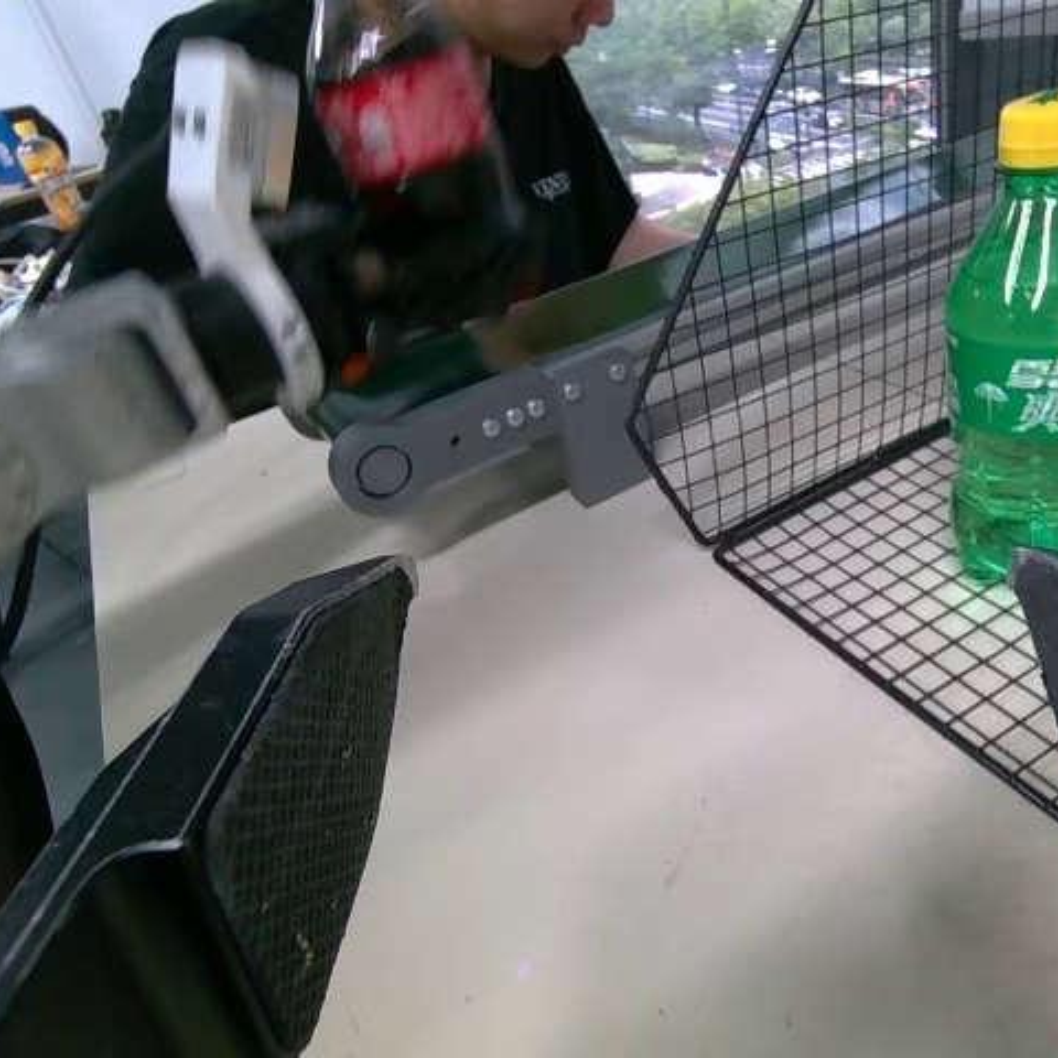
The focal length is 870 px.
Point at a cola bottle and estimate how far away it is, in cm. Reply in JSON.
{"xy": [397, 82], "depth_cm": 30.4}
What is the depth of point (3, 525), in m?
0.27
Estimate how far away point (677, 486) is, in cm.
39.2
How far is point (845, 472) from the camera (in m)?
0.37
